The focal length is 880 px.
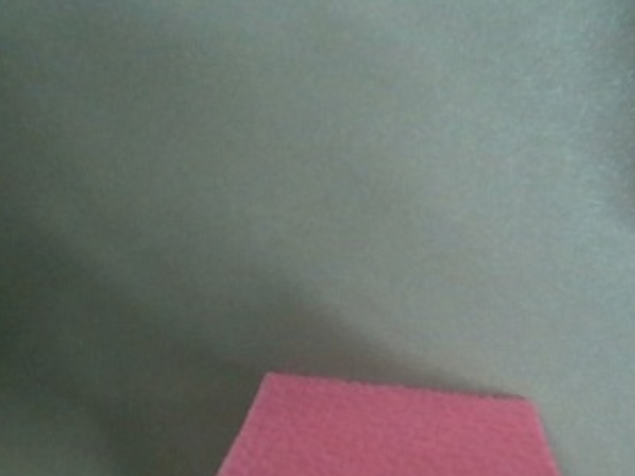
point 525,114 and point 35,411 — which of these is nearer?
point 525,114

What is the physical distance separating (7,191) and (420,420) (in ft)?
0.335

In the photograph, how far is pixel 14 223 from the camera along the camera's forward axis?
194mm

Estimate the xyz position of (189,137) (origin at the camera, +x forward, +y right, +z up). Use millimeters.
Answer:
(187, -27, 21)

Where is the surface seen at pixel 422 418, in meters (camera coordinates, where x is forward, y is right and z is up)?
(0.173, 0.021, -0.036)

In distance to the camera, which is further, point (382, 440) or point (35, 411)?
point (35, 411)

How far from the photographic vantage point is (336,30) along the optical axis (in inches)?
7.12

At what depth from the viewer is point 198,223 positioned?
0.190 metres

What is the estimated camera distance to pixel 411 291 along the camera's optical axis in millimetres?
188

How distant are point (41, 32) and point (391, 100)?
7.4 cm

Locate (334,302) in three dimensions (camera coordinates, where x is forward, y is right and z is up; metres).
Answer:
(0.190, 0.004, -0.014)

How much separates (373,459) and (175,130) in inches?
3.19

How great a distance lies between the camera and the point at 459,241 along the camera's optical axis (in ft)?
0.609

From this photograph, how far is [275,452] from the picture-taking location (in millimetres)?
152

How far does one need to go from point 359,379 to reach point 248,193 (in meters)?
0.047

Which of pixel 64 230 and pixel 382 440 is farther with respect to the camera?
pixel 64 230

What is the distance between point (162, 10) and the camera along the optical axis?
0.183 m

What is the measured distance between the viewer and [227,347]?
0.194 metres

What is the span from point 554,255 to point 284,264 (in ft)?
0.186

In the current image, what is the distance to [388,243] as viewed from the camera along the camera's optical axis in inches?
7.37
